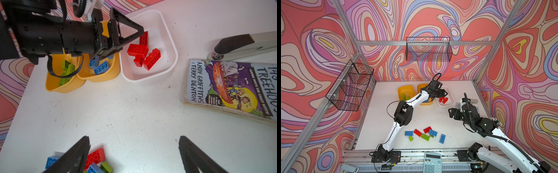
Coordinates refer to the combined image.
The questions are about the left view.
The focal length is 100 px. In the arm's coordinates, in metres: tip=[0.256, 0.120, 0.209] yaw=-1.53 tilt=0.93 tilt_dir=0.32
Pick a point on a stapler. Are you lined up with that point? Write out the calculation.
Stapler: pixel (240, 43)
Where the gripper would land if lowered straight down: (157, 134)
Offset right in the image: about 0.210 m
Offset up in the image: about 0.177 m
Image right, in the arm's axes = (cos(yaw), sin(yaw)) = (cos(-1.53), sin(-1.53)) = (0.041, -0.999)
Image up, in the arm's axes = (-sin(yaw), cos(yaw)) = (0.999, 0.041)
Move = offset right * image right + offset up * image up = 0.210 * (0.041, -0.999) + 0.177 * (0.999, 0.041) = (0.185, -0.203) m
Target = tip + move = (0.256, 0.120) + (0.185, -0.203) = (0.441, -0.083) m
Distance to move = sqrt(0.185^2 + (-0.203)^2) = 0.275 m
Lined up (within 0.02 m)? 0.275 >= 0.02, so no
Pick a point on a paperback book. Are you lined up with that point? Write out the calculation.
Paperback book: pixel (232, 89)
Where the gripper would land if lowered straight down: (157, 134)
Offset right in the image: about 0.180 m
Offset up in the image: about 0.086 m
Image right, in the arm's axes = (cos(yaw), sin(yaw)) = (cos(-1.53), sin(-1.53)) = (0.041, -0.999)
Image up, in the arm's axes = (-sin(yaw), cos(yaw)) = (0.999, 0.041)
Move = offset right * image right + offset up * image up = 0.180 * (0.041, -0.999) + 0.086 * (0.999, 0.041) = (0.093, -0.176) m
Target = tip + move = (0.256, 0.120) + (0.093, -0.176) = (0.349, -0.056) m
Distance to move = sqrt(0.093^2 + (-0.176)^2) = 0.199 m
Lined up (within 0.02 m)? 0.199 >= 0.02, so no
